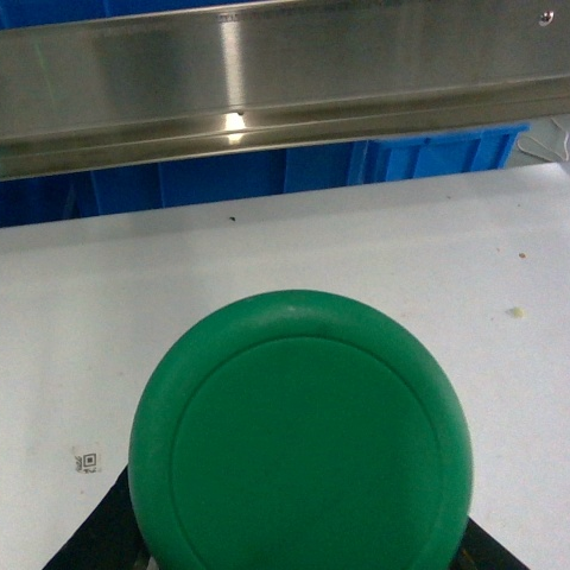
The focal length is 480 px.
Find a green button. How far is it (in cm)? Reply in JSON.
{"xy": [301, 434], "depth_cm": 6.4}
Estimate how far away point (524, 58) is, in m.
0.331
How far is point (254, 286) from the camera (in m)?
0.379
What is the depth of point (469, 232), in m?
0.407
